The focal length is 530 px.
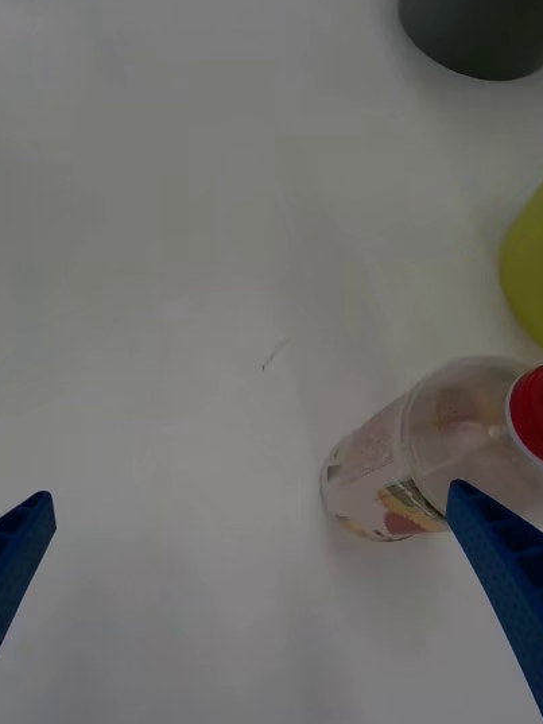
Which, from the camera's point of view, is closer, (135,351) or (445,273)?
(135,351)

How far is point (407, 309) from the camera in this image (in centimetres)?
37.7

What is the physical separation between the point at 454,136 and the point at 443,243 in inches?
4.35

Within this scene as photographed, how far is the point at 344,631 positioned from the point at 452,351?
7.60 inches

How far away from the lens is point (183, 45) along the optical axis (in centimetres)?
42.8

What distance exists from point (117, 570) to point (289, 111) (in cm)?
36.0

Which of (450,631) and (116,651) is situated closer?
(116,651)

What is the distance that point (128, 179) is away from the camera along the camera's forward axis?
1.212 ft

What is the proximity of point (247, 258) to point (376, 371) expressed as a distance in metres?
0.117

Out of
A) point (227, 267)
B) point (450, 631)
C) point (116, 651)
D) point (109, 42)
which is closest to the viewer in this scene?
point (116, 651)

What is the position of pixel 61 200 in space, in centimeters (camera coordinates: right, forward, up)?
(-14.3, 35.2, 11.0)

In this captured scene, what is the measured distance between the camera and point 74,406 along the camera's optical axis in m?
0.306

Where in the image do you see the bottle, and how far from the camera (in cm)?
[442, 463], 18.6 cm

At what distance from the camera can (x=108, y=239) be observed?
34.9 cm

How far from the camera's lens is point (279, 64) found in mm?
443

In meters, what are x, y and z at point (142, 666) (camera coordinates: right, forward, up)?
(-0.066, 0.269, -0.156)

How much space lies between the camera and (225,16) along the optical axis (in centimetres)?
45.1

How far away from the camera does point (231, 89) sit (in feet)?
1.384
